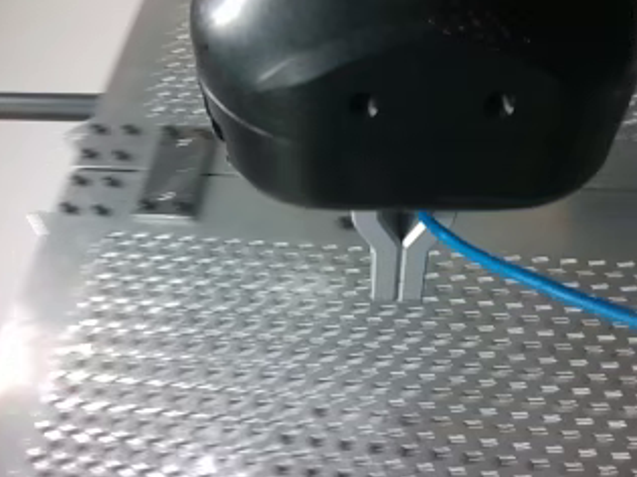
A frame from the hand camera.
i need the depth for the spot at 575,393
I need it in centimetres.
39.5cm, roughly.

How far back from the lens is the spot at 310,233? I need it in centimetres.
49.4cm, roughly.

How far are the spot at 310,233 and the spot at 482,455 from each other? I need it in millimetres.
The distance is about 212mm.

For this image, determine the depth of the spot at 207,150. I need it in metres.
The camera is 0.555m from the spot at 207,150.

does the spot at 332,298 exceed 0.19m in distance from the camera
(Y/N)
Y

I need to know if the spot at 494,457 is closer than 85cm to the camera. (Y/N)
Y

